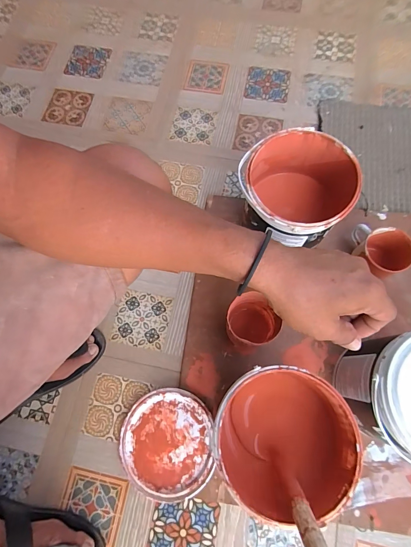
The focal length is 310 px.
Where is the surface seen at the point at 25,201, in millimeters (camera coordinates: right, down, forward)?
(-145, -58, 247)

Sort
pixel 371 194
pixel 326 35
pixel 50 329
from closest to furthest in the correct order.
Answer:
pixel 50 329 → pixel 371 194 → pixel 326 35

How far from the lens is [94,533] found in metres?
0.517

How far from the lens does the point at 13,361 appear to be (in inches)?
12.44

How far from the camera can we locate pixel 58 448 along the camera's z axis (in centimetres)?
56.6

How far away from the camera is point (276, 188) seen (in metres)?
0.638

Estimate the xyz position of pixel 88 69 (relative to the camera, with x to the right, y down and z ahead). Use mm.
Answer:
(-321, -562, 843)

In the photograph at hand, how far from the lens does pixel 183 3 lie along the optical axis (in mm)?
924

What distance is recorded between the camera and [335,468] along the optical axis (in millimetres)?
409

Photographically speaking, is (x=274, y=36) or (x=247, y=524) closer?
(x=247, y=524)

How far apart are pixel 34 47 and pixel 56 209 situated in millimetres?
929

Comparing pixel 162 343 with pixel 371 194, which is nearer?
pixel 162 343

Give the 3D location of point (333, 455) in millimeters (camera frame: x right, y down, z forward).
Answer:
(176, 250, 421)

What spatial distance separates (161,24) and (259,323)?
2.916 feet

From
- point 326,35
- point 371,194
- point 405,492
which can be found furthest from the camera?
point 326,35

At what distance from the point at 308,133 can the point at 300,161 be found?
0.237 feet

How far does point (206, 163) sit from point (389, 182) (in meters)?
0.426

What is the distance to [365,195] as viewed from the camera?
69.1 centimetres

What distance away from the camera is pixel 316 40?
0.834m

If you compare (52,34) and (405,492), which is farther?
(52,34)

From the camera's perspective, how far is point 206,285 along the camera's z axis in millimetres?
634

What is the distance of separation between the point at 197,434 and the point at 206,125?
2.294 feet

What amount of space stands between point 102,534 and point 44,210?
0.568 m
